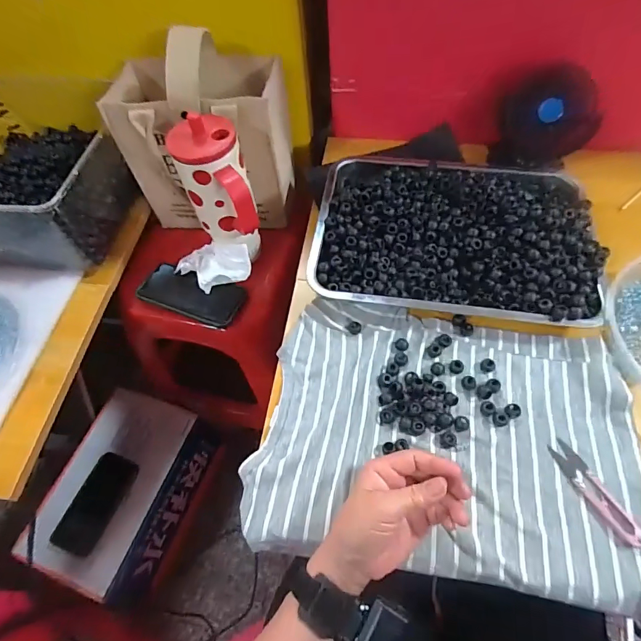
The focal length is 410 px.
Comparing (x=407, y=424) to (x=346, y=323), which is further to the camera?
(x=346, y=323)

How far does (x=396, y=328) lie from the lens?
49.5 cm

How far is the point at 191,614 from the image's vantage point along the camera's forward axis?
799 millimetres

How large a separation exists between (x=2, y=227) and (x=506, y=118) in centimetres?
74.2

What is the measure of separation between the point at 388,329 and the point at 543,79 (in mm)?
377

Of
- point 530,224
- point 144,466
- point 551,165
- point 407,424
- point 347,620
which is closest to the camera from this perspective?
point 347,620

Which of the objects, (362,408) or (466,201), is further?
(466,201)

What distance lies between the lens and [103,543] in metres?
0.709

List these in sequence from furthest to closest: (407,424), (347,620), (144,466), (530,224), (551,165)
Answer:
(144,466) > (551,165) > (530,224) > (407,424) > (347,620)

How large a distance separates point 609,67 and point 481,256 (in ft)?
1.344

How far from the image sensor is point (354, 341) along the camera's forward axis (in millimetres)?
490

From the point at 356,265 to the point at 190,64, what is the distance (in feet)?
1.055

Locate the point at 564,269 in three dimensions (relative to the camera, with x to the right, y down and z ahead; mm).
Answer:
(280, -59, 471)

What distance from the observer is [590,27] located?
616 millimetres

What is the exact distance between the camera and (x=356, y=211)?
0.534 meters

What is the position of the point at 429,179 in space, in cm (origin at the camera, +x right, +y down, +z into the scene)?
(14.9, -19.2, 55.8)

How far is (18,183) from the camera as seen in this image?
0.625 metres

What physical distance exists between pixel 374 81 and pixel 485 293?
0.460 meters

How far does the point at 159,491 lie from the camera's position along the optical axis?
29.36 inches

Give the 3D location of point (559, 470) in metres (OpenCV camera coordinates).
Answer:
(0.237, 0.148, 0.407)

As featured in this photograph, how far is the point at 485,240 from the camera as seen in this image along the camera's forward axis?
0.503 meters

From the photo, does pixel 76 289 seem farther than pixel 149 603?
No

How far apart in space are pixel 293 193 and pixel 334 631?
0.595m
